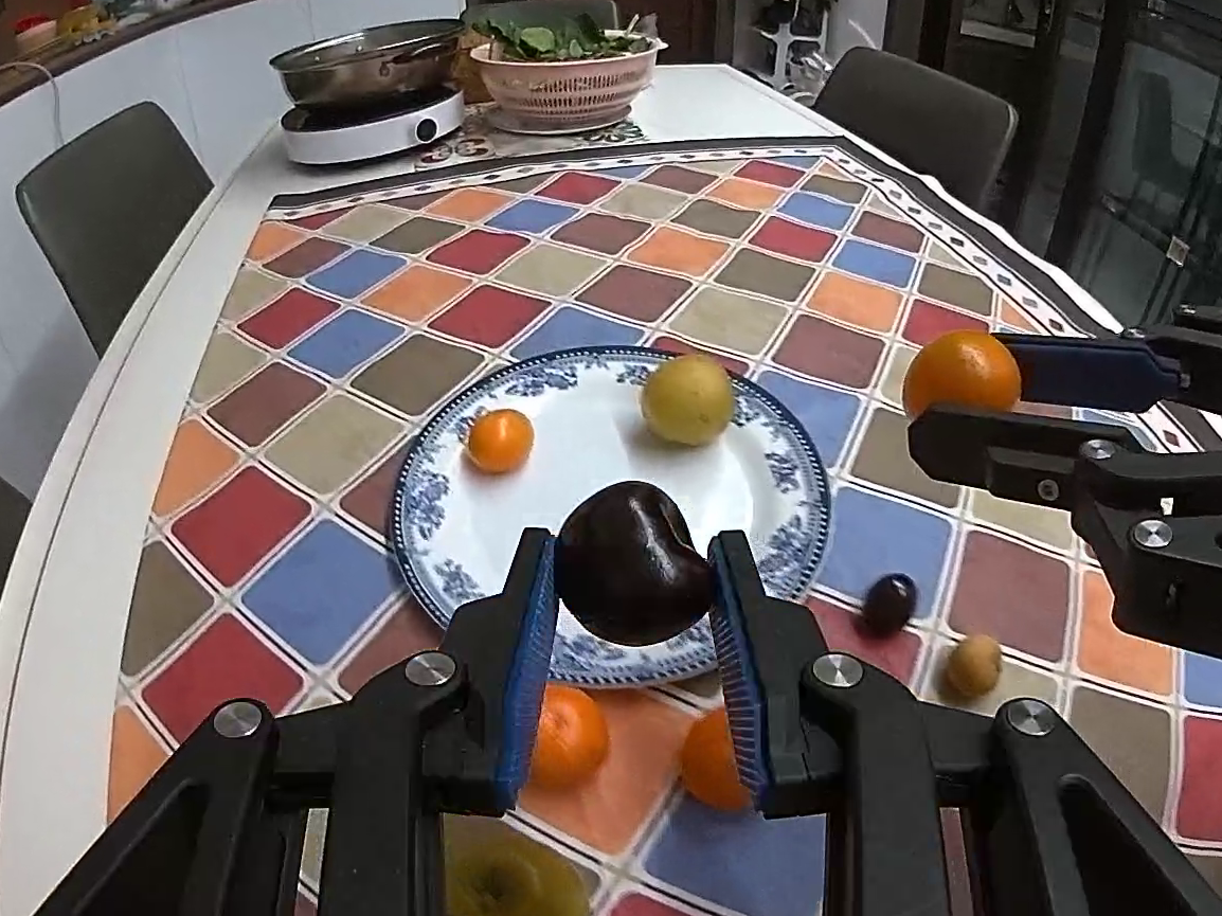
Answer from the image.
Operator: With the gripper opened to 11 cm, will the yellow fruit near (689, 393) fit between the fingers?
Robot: yep
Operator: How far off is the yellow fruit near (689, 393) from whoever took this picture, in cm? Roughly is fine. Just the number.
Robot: 33
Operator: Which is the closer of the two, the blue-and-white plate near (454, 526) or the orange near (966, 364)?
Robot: orange
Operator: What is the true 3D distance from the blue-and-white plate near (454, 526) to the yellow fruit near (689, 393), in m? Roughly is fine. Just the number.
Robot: 0.13
